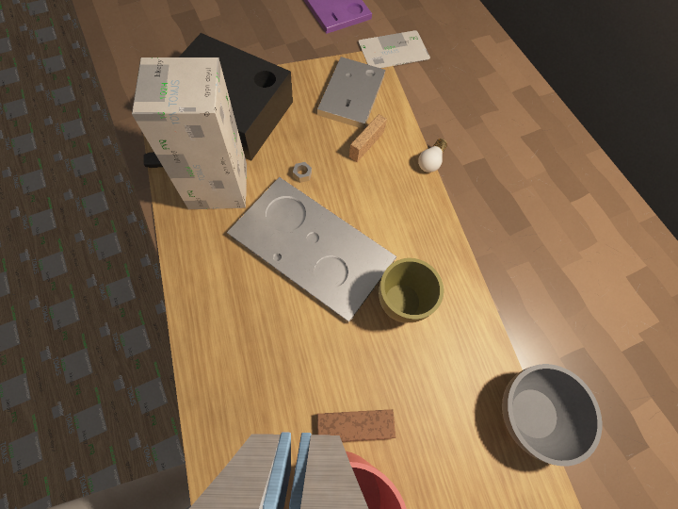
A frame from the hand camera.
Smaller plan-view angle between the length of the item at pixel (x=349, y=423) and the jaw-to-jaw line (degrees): 4
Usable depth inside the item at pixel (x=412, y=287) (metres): 0.045
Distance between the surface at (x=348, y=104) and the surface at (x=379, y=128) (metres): 0.065
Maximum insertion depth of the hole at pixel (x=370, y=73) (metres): 0.005
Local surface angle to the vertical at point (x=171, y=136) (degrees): 0
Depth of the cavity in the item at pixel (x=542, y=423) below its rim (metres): 0.035
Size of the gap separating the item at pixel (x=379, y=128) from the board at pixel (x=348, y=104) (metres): 0.010
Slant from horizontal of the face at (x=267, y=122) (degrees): 90
